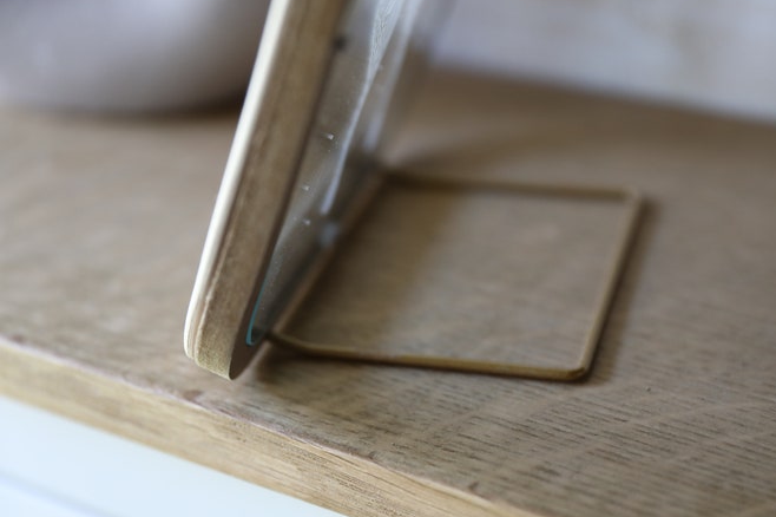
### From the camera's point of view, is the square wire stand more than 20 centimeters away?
Yep

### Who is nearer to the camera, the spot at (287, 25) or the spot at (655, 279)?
The spot at (287, 25)

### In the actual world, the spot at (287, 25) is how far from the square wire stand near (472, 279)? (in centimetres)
8.9 centimeters

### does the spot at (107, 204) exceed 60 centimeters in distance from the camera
Nope

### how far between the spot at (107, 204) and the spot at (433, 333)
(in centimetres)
8.8 centimeters

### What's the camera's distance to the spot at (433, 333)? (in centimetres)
26.8 centimeters

